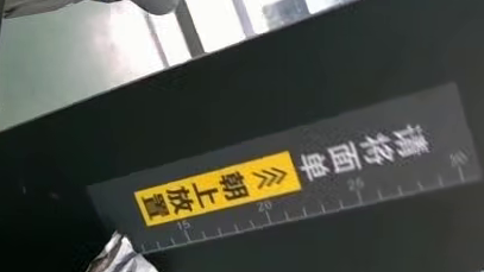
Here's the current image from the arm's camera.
Input: How wide should I open the fingers to get around the yellow label at pixel (x=261, y=179)? Answer in centimeters.
Output: roughly 2.1 centimetres
